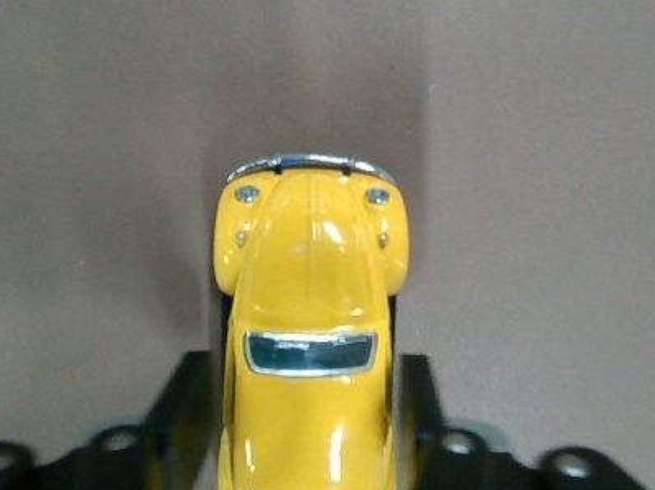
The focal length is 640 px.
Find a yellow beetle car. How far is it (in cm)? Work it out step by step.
Position in the image: (310, 229)
Edge pixels: (226, 351), (392, 351)
Size in pixels = 392 - 226 = 166 px
Physical size: about 3.8 cm
Distance = focal length * physical size / size in pixels = 640 * 3.8 / 166 = 14.7 cm
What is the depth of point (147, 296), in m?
0.169
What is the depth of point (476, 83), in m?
0.169
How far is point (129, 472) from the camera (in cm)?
10.8
